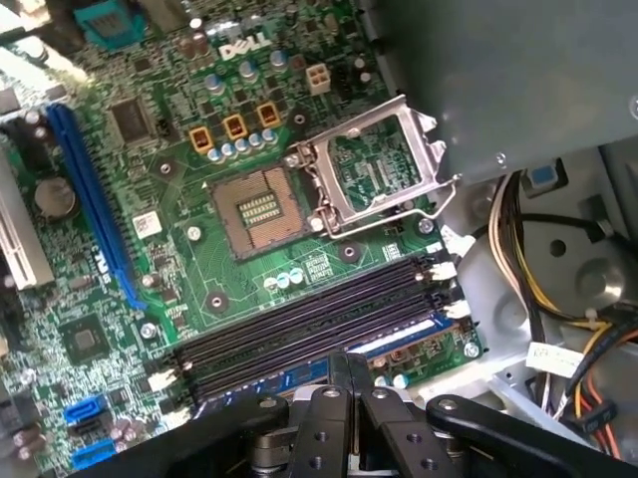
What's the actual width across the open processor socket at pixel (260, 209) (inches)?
Around 1.5 inches
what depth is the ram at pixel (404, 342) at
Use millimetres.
Around 181 millimetres
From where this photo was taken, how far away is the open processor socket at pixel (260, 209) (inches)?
Around 8.1 inches
